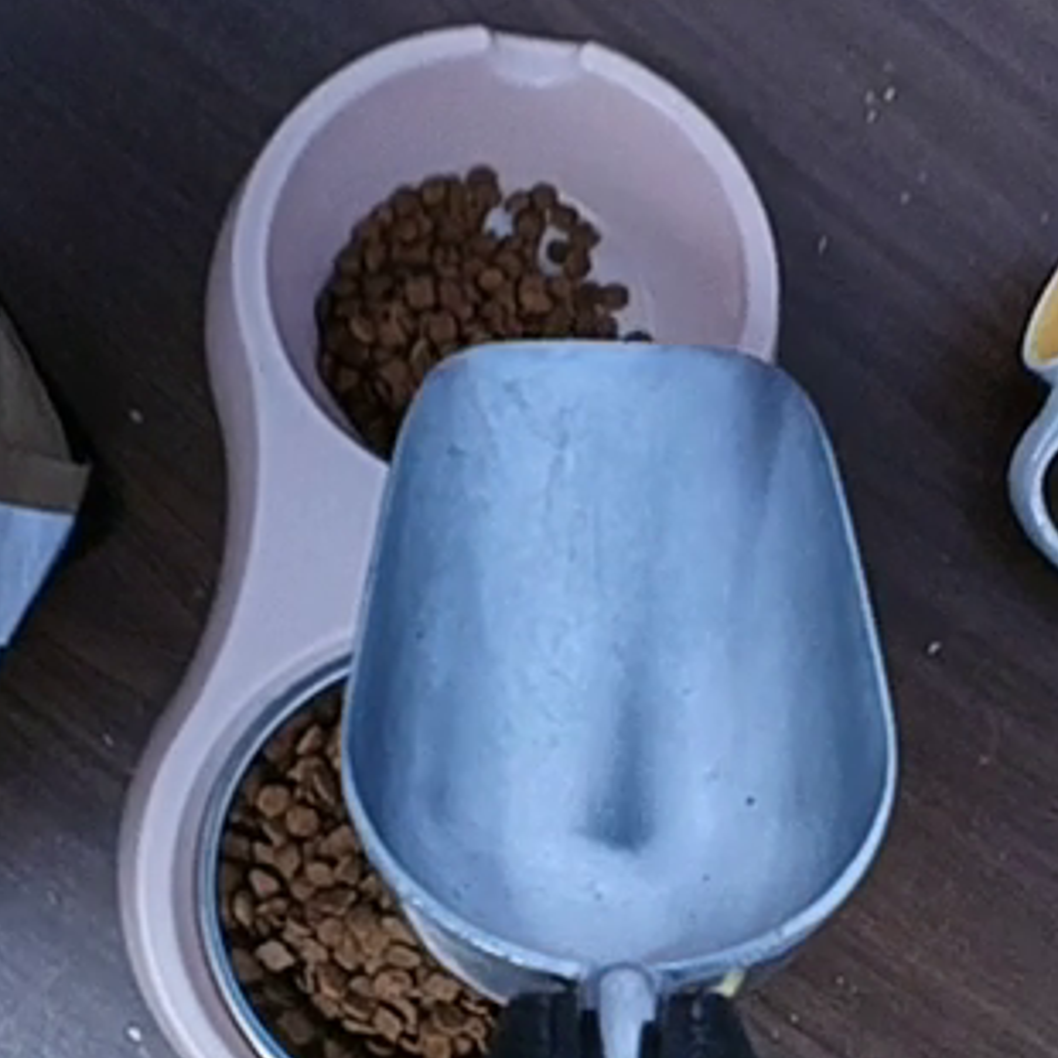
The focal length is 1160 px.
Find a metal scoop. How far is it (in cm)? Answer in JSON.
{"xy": [622, 759], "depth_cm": 10.9}
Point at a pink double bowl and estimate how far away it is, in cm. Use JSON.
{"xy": [544, 110], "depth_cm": 31.6}
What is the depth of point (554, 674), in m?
0.113
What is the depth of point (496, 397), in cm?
12.8
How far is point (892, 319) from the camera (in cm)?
35.7
